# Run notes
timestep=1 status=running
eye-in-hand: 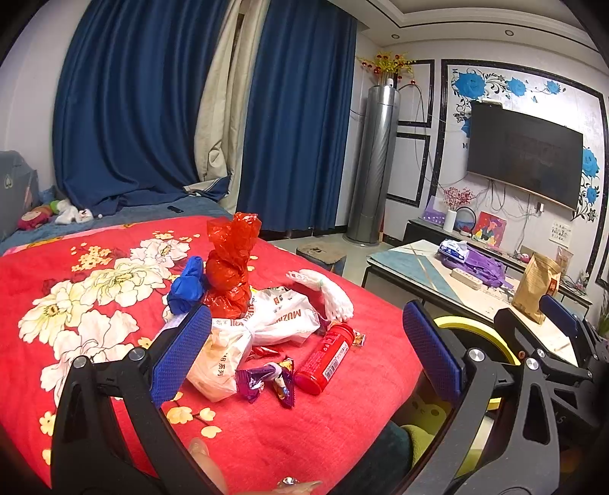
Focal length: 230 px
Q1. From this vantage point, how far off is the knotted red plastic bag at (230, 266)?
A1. Around 237 mm.

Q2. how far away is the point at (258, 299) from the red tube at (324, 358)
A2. They're about 97 mm apart.

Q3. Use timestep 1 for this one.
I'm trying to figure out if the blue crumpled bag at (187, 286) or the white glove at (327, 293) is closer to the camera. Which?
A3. I'd say the blue crumpled bag.

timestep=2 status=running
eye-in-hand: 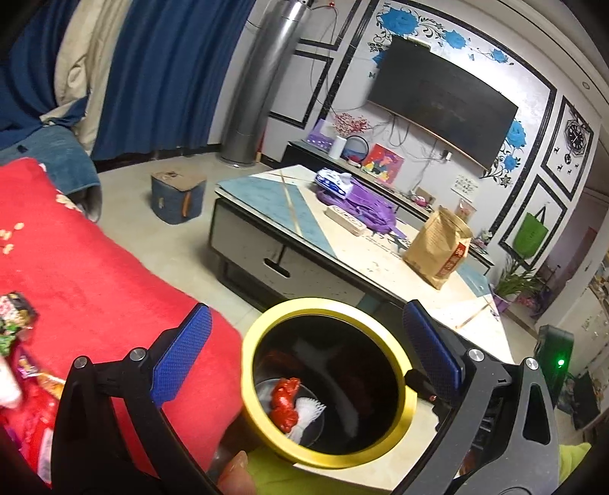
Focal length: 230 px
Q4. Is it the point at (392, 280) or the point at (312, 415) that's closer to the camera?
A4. That's the point at (312, 415).

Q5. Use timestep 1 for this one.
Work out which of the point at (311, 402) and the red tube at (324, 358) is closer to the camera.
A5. The point at (311, 402) is in front.

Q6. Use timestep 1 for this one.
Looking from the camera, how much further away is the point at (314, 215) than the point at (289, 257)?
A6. It's 1917 mm farther away.

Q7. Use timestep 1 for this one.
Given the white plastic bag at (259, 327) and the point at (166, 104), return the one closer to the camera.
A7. It's the white plastic bag at (259, 327).

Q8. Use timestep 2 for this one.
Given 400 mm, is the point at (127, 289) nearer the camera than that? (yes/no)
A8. yes

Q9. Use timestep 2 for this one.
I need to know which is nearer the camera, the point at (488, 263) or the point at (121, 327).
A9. The point at (121, 327), it seems.

